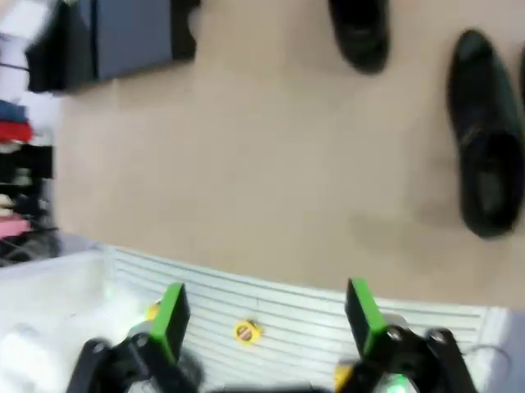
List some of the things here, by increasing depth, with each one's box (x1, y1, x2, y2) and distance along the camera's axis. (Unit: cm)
1. black leather shoe: [448, 30, 525, 237]; 25.9 cm
2. black leather shoe: [328, 0, 390, 74]; 29.3 cm
3. yellow round object: [234, 319, 262, 346]; 62.4 cm
4. yellow round object: [146, 302, 160, 321]; 69.3 cm
5. red folded cloth: [0, 121, 32, 142]; 112.7 cm
6. pink cloth: [0, 215, 30, 239]; 120.2 cm
7. white plastic bin: [0, 247, 506, 391]; 155.8 cm

